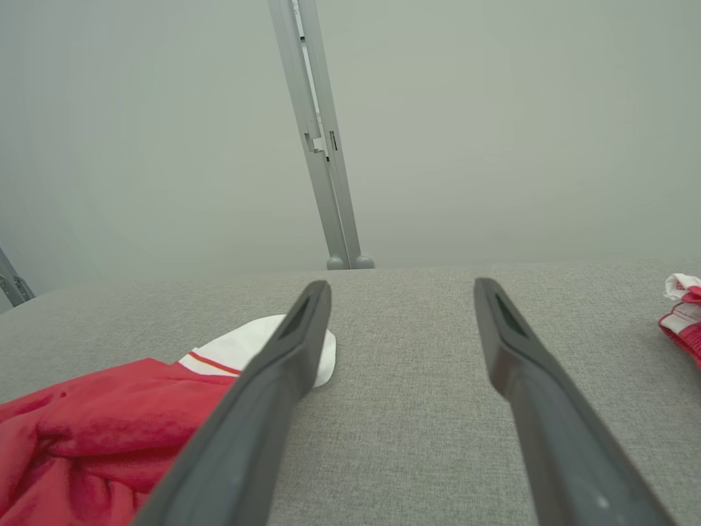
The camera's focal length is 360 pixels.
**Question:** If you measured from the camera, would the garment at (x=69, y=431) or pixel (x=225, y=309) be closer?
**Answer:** In the depth comparison of the garment at (x=69, y=431) and pixel (x=225, y=309), the closer one is the garment at (x=69, y=431).

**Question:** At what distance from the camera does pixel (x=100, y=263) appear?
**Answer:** Along the camera's viewing axis, pixel (x=100, y=263) is 1020 mm out.

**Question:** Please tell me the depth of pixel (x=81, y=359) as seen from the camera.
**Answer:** The z-distance from the camera to pixel (x=81, y=359) is 390 mm.

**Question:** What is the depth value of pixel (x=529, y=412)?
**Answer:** Pixel (x=529, y=412) has a depth from the camera of 68 mm.

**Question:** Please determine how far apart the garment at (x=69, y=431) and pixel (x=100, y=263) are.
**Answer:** The direct distance between the garment at (x=69, y=431) and pixel (x=100, y=263) works out to 987 mm.

